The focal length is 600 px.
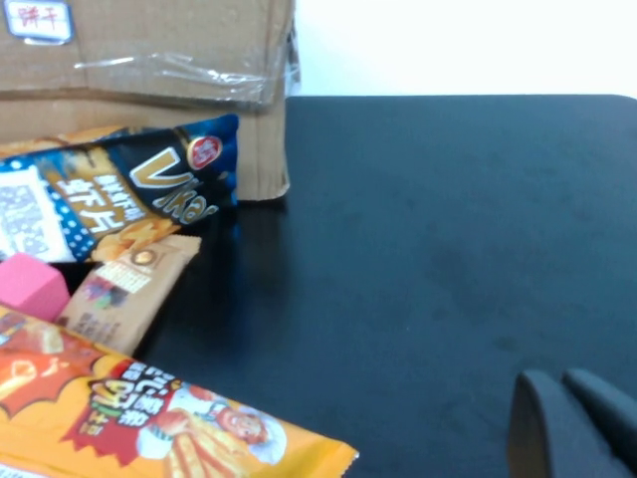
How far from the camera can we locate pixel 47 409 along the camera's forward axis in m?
0.272

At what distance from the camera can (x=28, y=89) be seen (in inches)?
16.18

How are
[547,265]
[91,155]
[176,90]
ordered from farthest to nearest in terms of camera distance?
[547,265] → [176,90] → [91,155]

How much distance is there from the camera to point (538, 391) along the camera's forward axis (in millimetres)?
105

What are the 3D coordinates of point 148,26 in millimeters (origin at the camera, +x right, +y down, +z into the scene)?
(-106, -142, 384)

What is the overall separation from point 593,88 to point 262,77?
0.475 meters

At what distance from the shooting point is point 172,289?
422 millimetres

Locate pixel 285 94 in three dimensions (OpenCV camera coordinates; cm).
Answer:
(-2.3, -11.2, 42.9)

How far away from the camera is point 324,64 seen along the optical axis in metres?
0.674

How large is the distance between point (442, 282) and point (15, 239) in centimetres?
29.5

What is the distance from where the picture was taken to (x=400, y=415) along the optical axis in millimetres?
363

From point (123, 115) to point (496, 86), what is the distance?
1.470ft

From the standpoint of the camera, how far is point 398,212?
1.657 ft

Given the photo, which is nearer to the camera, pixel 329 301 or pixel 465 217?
pixel 329 301

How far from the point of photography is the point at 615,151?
604 mm

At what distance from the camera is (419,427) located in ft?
1.175

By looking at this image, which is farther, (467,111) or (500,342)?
(467,111)

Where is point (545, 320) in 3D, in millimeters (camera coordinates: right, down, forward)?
(162, 48, 429)

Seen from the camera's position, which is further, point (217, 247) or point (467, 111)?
point (467, 111)

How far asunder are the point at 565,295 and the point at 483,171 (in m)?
0.155

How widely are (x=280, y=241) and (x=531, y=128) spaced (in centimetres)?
31.6

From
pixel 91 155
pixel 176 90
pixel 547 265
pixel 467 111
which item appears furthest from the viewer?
pixel 467 111

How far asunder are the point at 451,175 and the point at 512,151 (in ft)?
0.267
